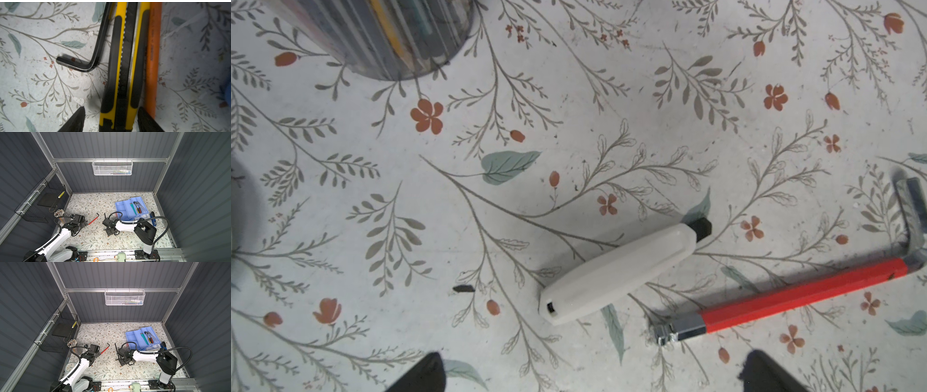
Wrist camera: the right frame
To grasp the red-sleeved hex key located at <802, 294>, the jaws have to slide right.
From where the picture was taken, the red-sleeved hex key located at <802, 294> is about 0.167 m away.
